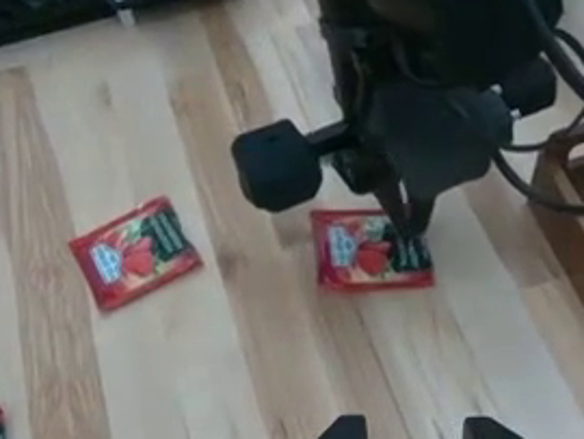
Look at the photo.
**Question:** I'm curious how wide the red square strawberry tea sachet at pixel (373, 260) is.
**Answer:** 7.2 centimetres

